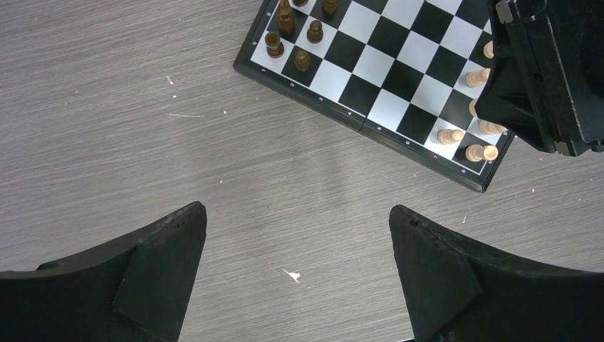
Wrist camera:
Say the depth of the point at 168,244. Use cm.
~10.8 centimetres
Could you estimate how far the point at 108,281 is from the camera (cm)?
~7.5 centimetres
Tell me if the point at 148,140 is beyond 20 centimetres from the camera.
yes
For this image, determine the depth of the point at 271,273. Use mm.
~330 millimetres
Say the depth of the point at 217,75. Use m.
~0.320 metres
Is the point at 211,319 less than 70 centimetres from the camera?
yes
